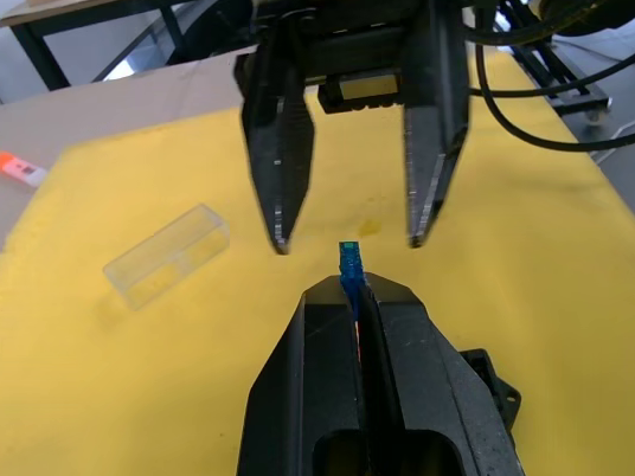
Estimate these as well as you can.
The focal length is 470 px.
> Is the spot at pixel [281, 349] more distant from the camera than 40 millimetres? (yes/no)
Yes.
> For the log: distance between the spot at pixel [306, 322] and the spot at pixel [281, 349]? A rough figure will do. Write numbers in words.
Six millimetres.
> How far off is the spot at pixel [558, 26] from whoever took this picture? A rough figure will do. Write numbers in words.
One hundred eighty-two millimetres.
